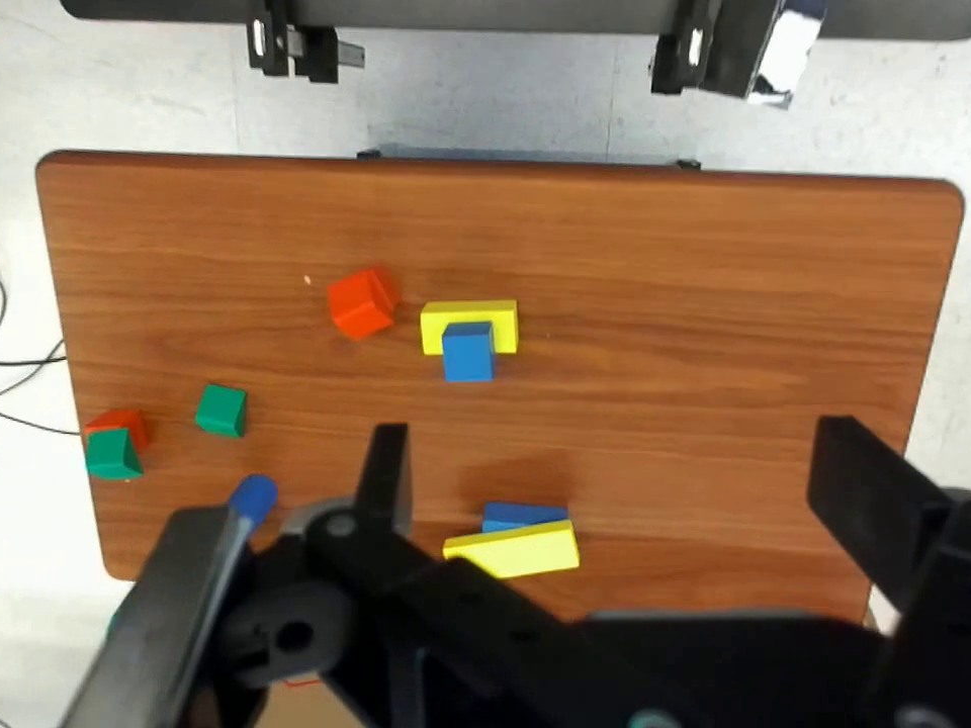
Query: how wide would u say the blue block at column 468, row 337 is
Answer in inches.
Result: It measures about 1.2 inches.
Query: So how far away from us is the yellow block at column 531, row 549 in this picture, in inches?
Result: Maybe 19.7 inches.
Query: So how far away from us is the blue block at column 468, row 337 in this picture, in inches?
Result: 17.4 inches, roughly.
